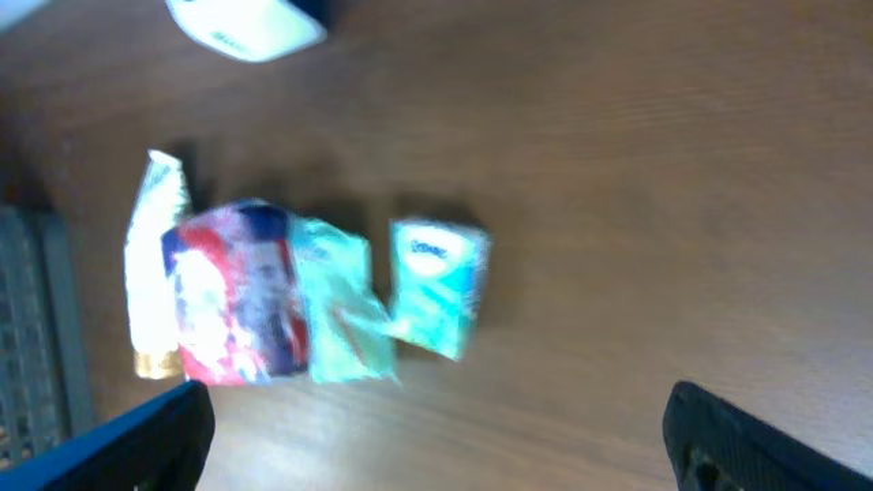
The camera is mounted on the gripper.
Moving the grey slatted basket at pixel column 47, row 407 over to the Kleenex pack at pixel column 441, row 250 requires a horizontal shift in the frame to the right.
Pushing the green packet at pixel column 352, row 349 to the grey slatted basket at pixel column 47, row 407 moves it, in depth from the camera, farther
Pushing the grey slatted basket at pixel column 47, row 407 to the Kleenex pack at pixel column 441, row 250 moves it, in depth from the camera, closer
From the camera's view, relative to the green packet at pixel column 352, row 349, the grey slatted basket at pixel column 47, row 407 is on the left.
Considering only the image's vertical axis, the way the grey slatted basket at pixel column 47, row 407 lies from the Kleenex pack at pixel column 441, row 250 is down.
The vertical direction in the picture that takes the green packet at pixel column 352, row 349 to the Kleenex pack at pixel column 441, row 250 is up.
